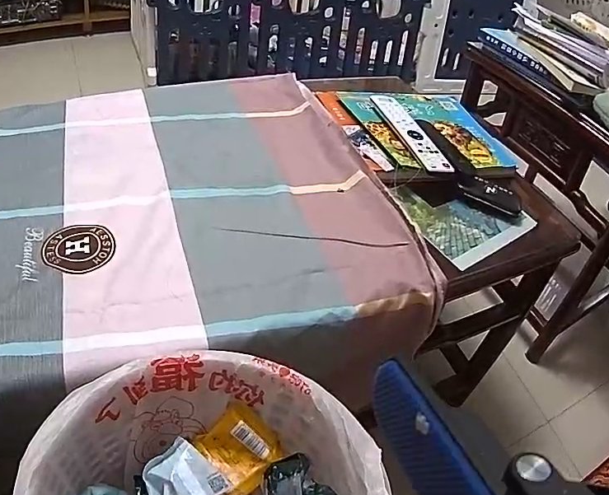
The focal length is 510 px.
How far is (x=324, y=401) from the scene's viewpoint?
41.4 cm

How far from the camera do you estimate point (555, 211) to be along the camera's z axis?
74.4 cm

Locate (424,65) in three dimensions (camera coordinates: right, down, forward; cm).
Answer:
(57.0, -78.5, 212.9)

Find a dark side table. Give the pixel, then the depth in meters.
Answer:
(579, 123), 0.879 meters

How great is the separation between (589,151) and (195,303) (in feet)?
2.752

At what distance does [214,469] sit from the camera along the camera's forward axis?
418 mm

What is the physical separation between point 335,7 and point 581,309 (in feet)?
4.451

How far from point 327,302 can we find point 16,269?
326mm

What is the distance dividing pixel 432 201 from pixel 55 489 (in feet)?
1.901

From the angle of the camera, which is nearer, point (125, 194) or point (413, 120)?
point (125, 194)

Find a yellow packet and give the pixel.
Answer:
(241, 448)

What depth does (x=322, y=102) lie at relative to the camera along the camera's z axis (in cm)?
83.5

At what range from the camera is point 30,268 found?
470mm

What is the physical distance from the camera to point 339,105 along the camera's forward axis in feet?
2.698

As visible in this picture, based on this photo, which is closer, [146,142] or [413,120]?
[146,142]

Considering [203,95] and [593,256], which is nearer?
[203,95]

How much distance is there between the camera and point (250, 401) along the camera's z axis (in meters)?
0.448

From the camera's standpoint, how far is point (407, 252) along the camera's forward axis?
588 mm

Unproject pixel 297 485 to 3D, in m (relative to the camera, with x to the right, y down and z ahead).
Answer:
(0.004, 0.204, 0.407)
